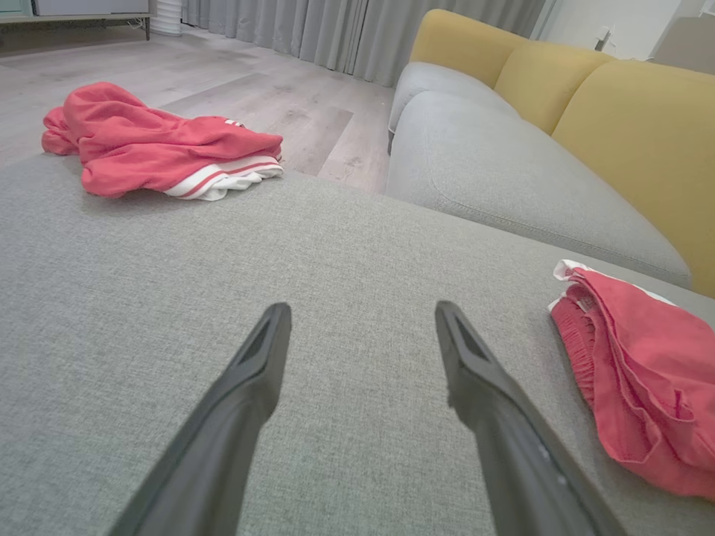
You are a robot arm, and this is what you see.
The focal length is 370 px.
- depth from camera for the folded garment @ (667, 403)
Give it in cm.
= 19.3
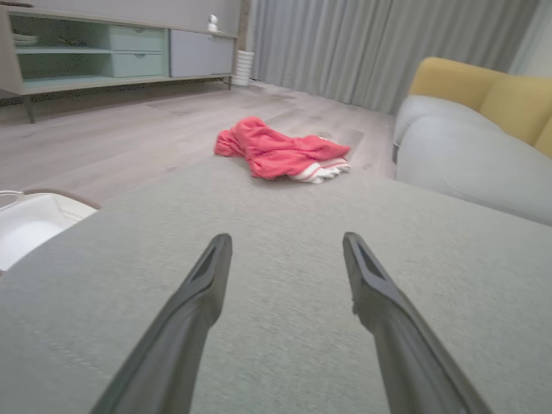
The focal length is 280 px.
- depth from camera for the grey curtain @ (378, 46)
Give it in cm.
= 326.9
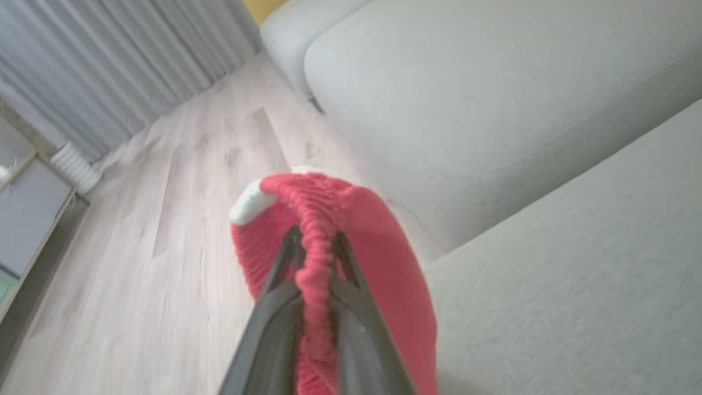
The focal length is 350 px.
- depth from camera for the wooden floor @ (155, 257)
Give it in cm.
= 145.7
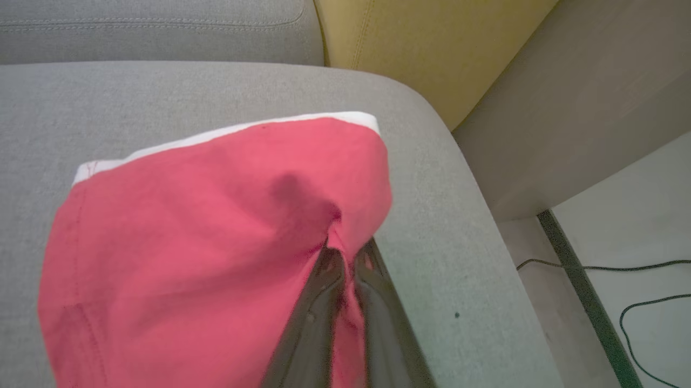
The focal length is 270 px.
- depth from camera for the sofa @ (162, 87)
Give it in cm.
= 22.9
